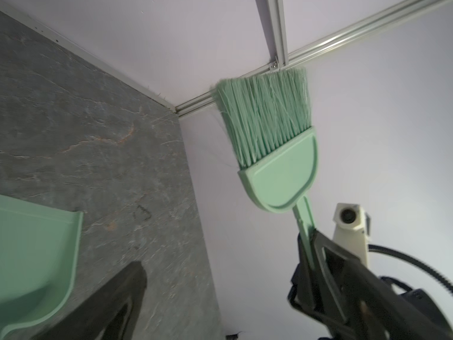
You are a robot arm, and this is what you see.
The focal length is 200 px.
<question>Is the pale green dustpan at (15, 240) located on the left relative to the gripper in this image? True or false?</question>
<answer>True</answer>
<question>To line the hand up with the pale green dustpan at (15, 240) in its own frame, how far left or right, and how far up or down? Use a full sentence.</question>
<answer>The sideways and vertical offset from the gripper's axis to the pale green dustpan at (15, 240) is 9.9in left and 3.5in down.</answer>
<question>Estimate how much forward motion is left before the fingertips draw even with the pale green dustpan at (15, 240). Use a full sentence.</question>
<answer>Measured along the approach axis, the fingertips are short of the pale green dustpan at (15, 240) by 4.1in.</answer>
